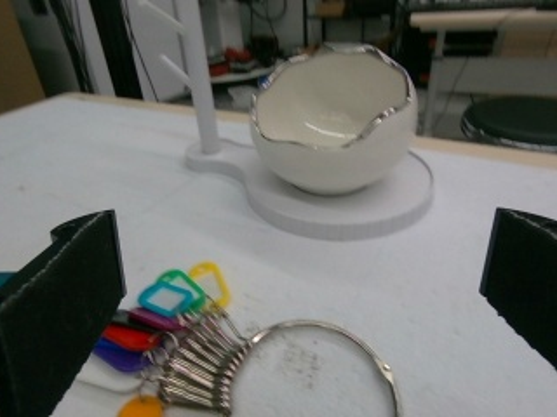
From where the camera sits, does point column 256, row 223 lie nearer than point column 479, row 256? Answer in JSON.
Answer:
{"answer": false}
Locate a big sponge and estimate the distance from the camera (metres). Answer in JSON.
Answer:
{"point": null, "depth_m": null}
